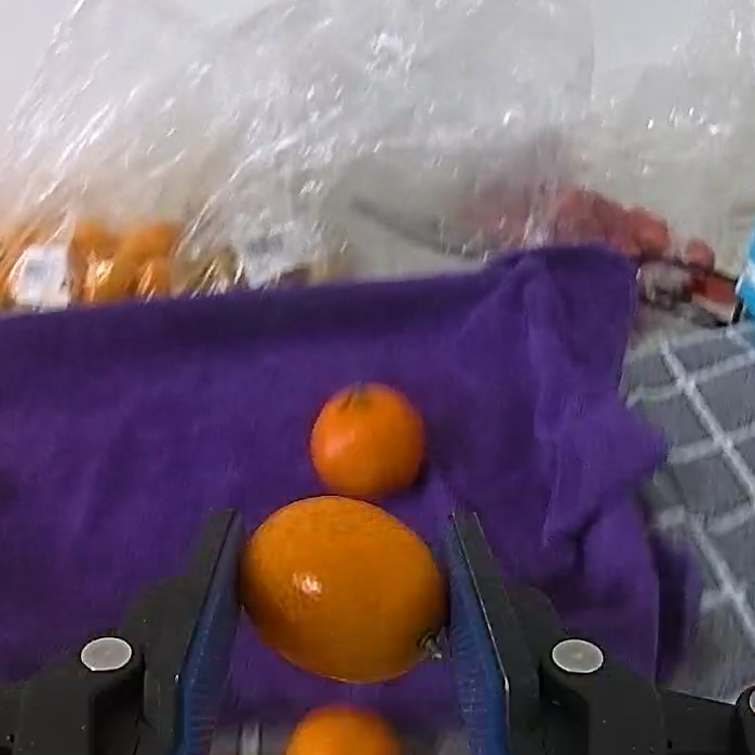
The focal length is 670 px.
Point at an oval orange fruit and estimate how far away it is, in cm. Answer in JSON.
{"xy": [338, 588], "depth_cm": 9.7}
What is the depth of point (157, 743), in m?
0.063
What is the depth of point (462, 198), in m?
0.350
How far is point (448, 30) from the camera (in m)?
0.254
